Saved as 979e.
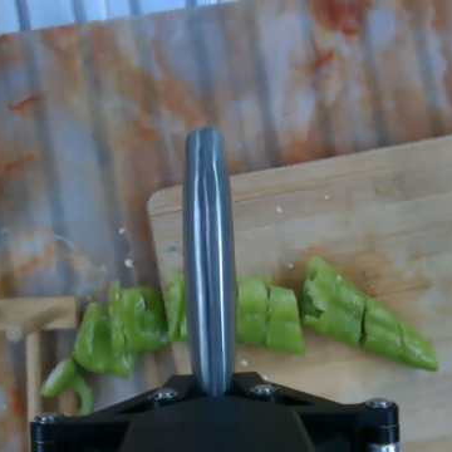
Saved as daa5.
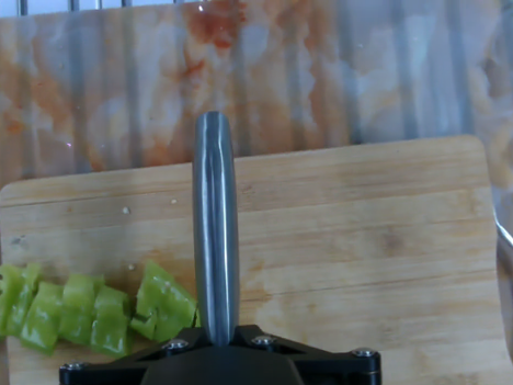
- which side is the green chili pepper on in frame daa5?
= left
